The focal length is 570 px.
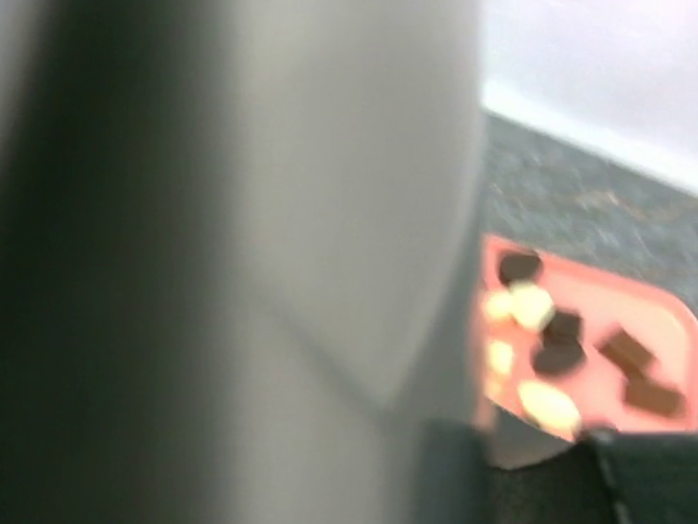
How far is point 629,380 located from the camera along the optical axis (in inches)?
15.33

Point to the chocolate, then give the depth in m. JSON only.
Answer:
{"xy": [548, 350], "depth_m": 0.394}

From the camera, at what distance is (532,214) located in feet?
1.591

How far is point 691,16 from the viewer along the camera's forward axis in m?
0.426

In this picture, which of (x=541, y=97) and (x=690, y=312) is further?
(x=541, y=97)

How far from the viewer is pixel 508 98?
563 millimetres

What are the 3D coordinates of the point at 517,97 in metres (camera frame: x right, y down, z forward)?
(0.166, -0.163, 0.560)

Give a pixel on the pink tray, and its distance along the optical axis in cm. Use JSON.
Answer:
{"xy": [678, 328], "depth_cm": 41.9}

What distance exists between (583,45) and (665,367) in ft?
0.912

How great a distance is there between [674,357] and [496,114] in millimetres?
276

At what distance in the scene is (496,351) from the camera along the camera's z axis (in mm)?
394

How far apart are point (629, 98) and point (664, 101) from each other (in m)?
0.028

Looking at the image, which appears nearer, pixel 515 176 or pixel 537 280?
pixel 537 280

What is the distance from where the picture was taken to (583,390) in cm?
39.2

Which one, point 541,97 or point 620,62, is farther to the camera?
point 541,97

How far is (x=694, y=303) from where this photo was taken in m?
0.435

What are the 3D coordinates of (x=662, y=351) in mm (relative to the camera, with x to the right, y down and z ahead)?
(226, 64, 409)

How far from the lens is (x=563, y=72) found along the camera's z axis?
1.703 ft
